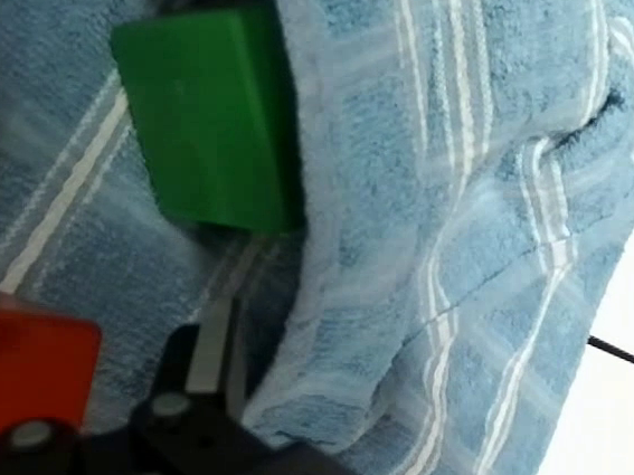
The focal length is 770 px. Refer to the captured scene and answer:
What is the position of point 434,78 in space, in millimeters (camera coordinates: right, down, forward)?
(30, -41, 199)

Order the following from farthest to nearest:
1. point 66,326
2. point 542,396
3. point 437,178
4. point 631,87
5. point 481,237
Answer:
point 542,396 → point 481,237 → point 631,87 → point 437,178 → point 66,326

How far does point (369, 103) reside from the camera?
0.569 ft

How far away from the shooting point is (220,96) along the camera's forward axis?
0.545 feet

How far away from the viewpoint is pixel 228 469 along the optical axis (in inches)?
3.85

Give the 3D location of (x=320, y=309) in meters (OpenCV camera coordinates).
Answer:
(0.001, 0.016, 0.176)

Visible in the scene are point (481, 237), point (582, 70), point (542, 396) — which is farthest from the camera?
point (542, 396)

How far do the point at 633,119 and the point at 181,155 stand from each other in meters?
0.167

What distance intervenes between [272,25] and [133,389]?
10.5 centimetres

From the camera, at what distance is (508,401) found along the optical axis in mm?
342

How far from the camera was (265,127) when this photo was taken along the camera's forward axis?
16.3cm

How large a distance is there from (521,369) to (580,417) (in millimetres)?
92

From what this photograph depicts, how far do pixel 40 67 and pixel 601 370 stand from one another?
1.159ft

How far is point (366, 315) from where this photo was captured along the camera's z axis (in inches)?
7.72

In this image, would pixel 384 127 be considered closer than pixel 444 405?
Yes

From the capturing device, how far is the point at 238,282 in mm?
227

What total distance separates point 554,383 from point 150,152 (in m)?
0.251

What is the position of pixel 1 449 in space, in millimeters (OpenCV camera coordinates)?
(-43, 29, 104)

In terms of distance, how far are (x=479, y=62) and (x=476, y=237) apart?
92 mm

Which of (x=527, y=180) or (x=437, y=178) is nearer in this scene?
(x=437, y=178)

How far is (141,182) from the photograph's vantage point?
0.198 meters

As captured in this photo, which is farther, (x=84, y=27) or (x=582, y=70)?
(x=582, y=70)

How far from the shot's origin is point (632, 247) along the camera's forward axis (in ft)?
1.423
